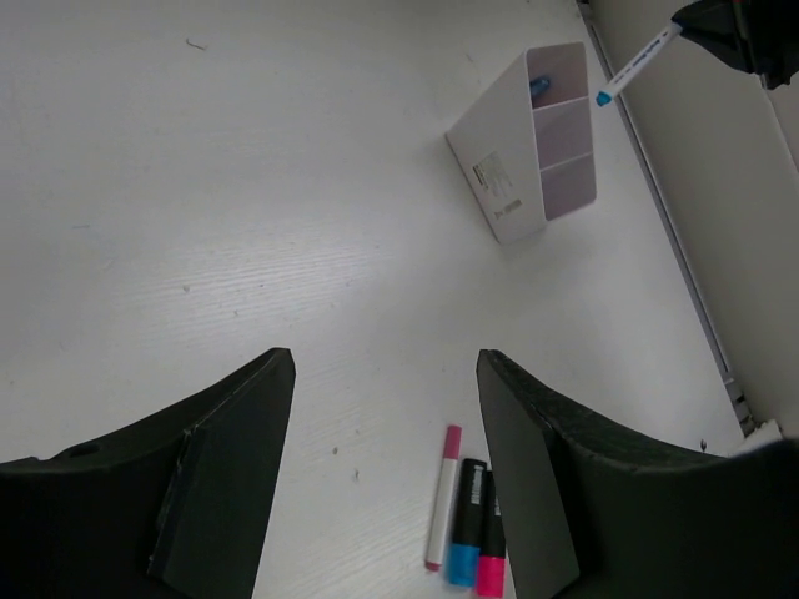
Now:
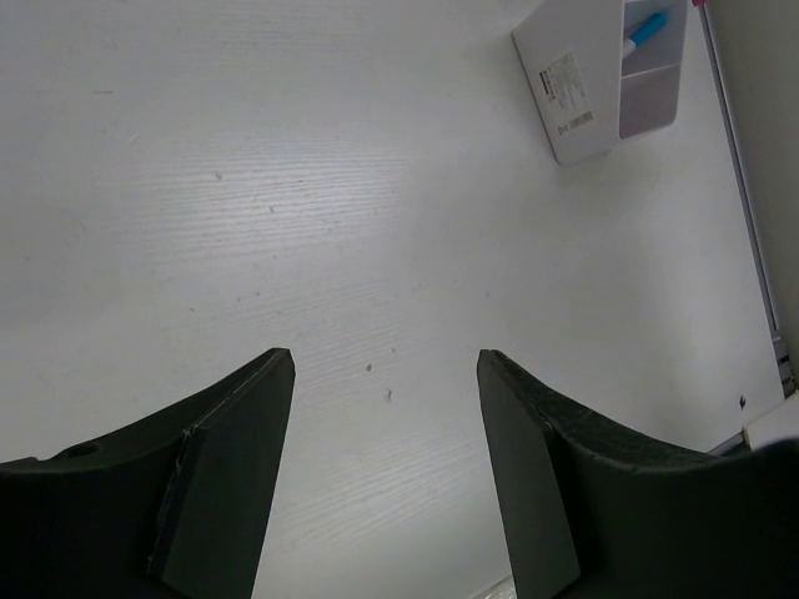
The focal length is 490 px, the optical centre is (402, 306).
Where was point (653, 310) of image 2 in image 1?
[604, 367]
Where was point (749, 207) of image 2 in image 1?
[684, 262]
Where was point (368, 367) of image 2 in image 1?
[334, 450]
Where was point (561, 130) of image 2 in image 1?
[497, 215]
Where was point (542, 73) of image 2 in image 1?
[475, 167]
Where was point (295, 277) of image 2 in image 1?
hidden
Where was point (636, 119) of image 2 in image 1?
[559, 203]
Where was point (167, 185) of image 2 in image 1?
[139, 302]
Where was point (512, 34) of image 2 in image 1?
[446, 136]
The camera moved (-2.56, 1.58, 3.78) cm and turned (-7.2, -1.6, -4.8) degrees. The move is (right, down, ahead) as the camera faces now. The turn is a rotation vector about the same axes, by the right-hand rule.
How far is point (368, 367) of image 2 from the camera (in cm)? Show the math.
Match in image 1: (334, 450)
Lens distortion: small
Without the rotation = (334, 450) rotated by (7.2, 1.6, 4.8) degrees = (341, 379)
Disparity in x = 341 - 368 = -27 px
Pixels from centre = 341 - 402 = -61 px
Depth = (focal length * move right - pixels from centre * move ahead) / disparity = (490 * (-2.56) - (-61) * 3.78) / (-27) = (-1254.4 - (-230.58)) / (-27) = -1023.82 / (-27) = 37.9 cm
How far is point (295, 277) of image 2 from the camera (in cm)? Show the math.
Match in image 1: hidden, so can't triangulate
Estimated depth ~ 34.9 cm
